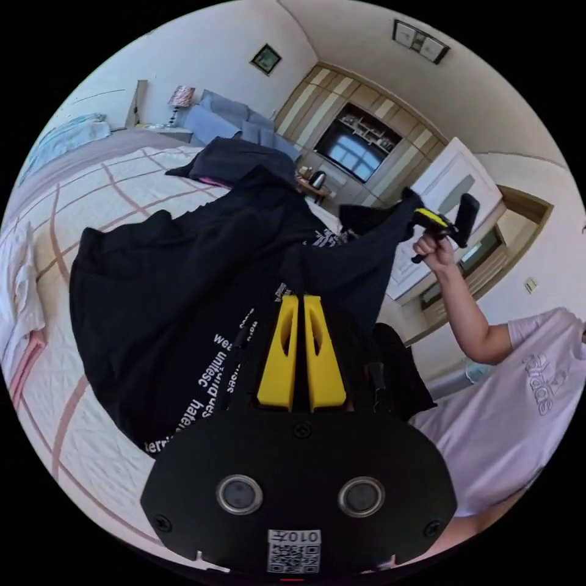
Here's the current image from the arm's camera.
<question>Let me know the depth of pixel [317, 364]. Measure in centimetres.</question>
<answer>7.4</answer>
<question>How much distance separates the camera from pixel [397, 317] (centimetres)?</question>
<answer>190.0</answer>
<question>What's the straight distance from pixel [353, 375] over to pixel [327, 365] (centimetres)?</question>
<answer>1.3</answer>
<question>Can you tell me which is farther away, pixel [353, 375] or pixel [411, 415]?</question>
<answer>pixel [411, 415]</answer>
